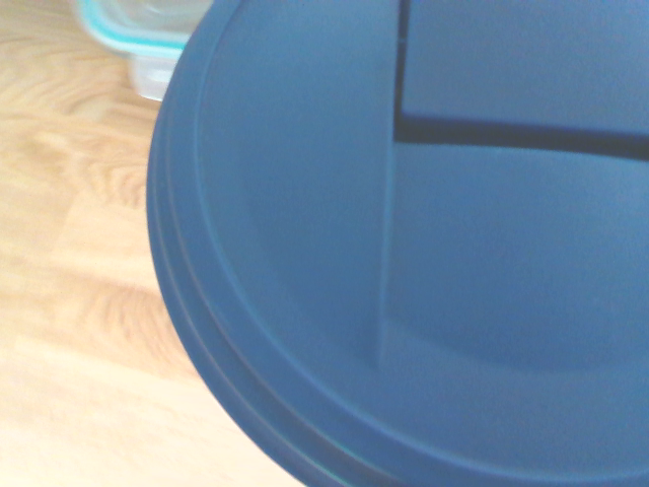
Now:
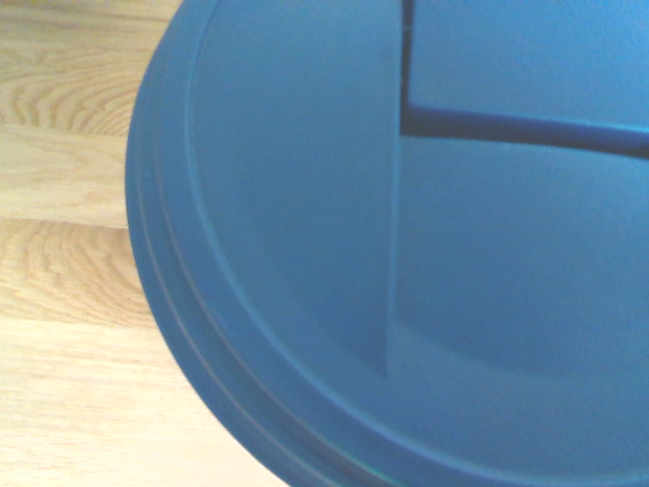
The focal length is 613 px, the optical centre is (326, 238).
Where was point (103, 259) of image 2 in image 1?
[164, 323]
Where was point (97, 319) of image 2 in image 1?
[150, 369]
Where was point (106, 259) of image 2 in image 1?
[166, 324]
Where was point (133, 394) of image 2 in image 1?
[165, 436]
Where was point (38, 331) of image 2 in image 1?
[104, 370]
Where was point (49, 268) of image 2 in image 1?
[122, 321]
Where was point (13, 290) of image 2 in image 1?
[93, 334]
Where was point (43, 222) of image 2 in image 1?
[125, 284]
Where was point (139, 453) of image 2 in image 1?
[160, 485]
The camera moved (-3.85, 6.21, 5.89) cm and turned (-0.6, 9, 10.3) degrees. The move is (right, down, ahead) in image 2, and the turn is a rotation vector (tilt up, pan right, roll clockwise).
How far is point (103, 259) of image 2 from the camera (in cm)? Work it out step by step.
In image 1: (164, 323)
Lens distortion: small
Corrected for the turn = (164, 323) rotated by (0.6, -9, -10.3) degrees = (75, 359)
Disparity in y = 359 - 259 = 100 px
Pixels from centre = 359 - 238 = 121 px
Depth = (focal length × move down - pixels from centre × move ahead) / disparity = (613 × 6.21 - 121 × 5.89) / 100 = (3806.73 - 712.69) / 100 = 3094.04 / 100 = 30.9 cm
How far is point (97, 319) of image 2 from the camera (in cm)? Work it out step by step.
In image 1: (150, 369)
Lens distortion: small
Corrected for the turn = (150, 369) rotated by (0.6, -9, -10.3) degrees = (69, 409)
Disparity in y = 409 - 319 = 90 px
Pixels from centre = 409 - 238 = 171 px
Depth = (focal length × move down - pixels from centre × move ahead) / disparity = (613 × 6.21 - 171 × 5.89) / 90 = (3806.73 - 1007.19) / 90 = 2799.54 / 90 = 31.1 cm
